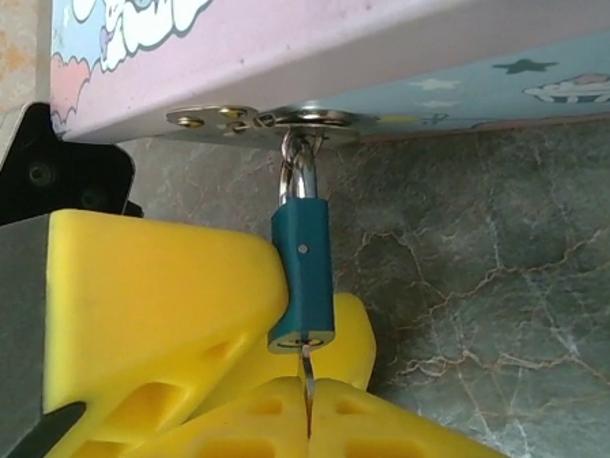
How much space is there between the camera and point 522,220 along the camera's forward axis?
11.4 centimetres

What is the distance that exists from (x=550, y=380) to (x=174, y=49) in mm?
96

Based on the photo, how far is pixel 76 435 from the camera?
7.8cm

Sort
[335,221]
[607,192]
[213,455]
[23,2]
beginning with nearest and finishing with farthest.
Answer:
1. [213,455]
2. [607,192]
3. [335,221]
4. [23,2]

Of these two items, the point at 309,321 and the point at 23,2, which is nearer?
the point at 309,321

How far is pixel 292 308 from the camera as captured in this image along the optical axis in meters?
0.091

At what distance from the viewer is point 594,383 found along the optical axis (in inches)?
4.01

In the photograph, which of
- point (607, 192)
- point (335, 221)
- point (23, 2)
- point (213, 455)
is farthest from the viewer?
point (23, 2)

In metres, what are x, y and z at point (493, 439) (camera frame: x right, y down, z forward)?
(0.042, 0.047, 0.120)

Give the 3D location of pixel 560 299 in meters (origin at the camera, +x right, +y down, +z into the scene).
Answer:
(0.052, 0.014, 0.107)

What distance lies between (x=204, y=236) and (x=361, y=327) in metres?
0.045

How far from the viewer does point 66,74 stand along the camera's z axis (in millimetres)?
141

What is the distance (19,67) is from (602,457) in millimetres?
738

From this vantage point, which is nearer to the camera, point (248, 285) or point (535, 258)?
point (248, 285)

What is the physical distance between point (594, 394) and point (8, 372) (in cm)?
10.2

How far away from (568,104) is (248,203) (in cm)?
14.1

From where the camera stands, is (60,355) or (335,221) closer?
(60,355)

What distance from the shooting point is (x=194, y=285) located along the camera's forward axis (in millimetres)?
86

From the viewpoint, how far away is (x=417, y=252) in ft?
0.453

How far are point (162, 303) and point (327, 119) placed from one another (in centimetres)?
4.2

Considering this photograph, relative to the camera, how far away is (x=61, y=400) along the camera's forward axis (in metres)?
0.073

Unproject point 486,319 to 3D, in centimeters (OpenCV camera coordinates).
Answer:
(4.1, 2.0, 12.1)

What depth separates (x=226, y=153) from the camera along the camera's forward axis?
22.4cm
